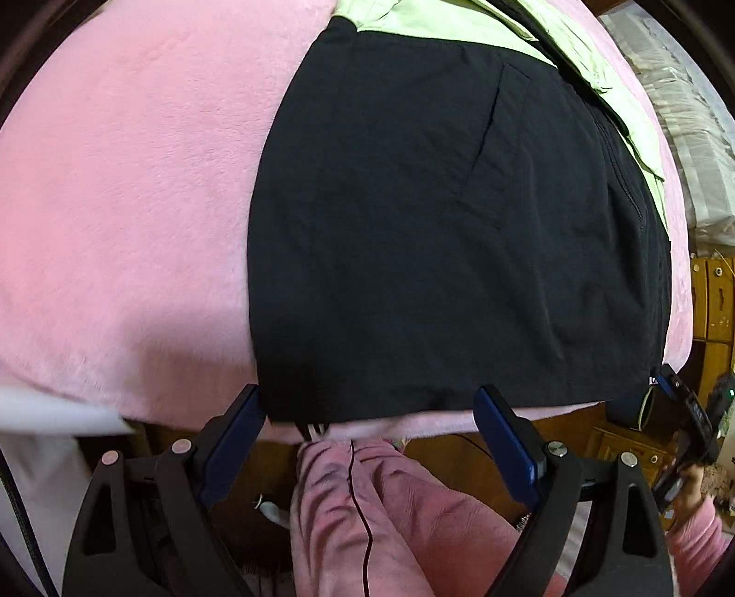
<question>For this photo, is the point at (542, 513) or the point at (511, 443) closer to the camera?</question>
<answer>the point at (542, 513)</answer>
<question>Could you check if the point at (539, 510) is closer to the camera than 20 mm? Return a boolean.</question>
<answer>false</answer>
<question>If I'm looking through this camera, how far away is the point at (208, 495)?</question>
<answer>55 mm</answer>
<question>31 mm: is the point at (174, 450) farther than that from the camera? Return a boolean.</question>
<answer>true</answer>
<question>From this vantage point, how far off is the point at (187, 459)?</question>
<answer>61 mm</answer>
